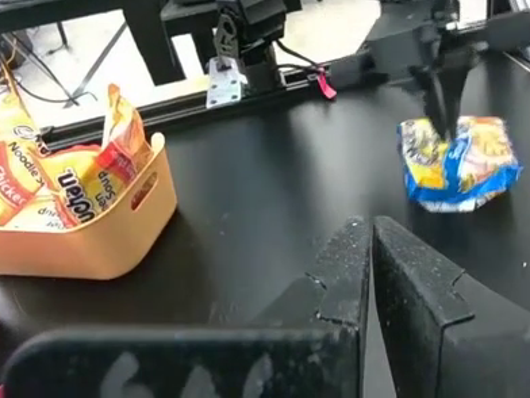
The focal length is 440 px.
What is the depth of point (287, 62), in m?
0.679
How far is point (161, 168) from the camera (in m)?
0.426
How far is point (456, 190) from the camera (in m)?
0.378
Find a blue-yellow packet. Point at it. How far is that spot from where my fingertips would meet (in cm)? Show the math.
Where the fingertips would meet: at (370, 235), depth ≈ 11.0 cm
Blue-yellow packet: at (459, 172), depth ≈ 37.4 cm
Forward = object depth - fingertip depth = 37.4 - 11.0 = 26.4 cm
Right of the fingertips ≈ 10.0 cm
Down from the fingertips ≈ -0.7 cm
Total distance = √(forward² + right² + down²) = √(26.4² + 10.0² + (-0.7)²) = 28.2 cm
